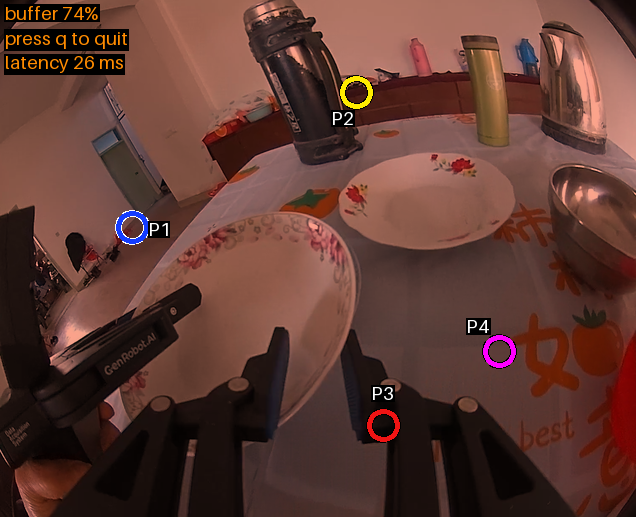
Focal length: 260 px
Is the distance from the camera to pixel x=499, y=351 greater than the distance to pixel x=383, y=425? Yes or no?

yes

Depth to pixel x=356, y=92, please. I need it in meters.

1.73

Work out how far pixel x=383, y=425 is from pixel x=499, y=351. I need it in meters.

0.11

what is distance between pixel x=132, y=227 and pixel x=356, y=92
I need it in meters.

5.09

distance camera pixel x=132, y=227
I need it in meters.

4.47

